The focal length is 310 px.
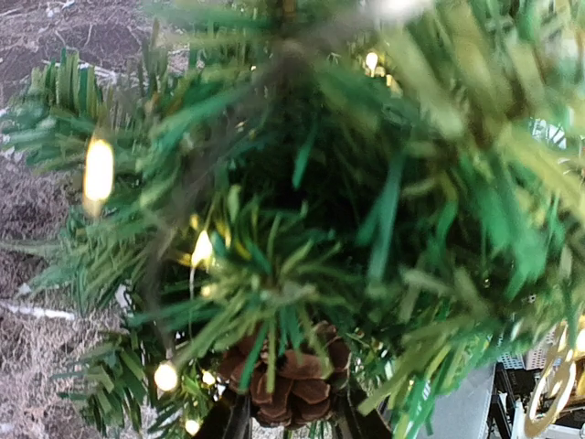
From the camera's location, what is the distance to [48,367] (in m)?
0.15

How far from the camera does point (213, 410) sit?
0.07 metres

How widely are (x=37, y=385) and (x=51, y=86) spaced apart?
7.54 inches

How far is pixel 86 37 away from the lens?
241mm

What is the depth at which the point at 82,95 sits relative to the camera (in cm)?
7.7

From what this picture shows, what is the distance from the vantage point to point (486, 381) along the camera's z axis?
0.64 metres

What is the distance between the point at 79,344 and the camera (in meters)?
0.17

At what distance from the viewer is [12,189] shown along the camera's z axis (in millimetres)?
170

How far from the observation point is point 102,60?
24.9 centimetres

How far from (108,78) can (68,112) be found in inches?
8.98

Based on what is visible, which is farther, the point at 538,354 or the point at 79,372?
the point at 538,354

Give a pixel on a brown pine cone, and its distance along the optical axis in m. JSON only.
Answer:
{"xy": [293, 384], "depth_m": 0.076}

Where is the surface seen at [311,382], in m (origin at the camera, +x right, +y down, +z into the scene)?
(0.007, 0.043, 0.076)

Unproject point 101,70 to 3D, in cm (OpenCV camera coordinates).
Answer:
(-17.8, -14.6, 24.6)

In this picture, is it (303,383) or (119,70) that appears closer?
(303,383)

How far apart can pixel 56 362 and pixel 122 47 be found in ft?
0.99

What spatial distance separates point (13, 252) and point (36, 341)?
0.06 meters
